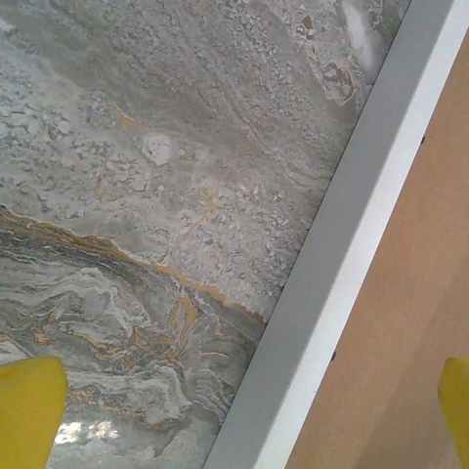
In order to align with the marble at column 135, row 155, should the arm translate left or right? left
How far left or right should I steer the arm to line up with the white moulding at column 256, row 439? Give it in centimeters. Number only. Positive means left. -0.2
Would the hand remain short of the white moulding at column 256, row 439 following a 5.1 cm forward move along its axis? no
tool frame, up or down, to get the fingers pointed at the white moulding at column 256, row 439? down
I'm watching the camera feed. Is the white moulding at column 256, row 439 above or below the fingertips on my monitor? below
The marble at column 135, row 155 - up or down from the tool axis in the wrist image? up
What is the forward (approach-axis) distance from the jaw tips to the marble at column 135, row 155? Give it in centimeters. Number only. 5.3
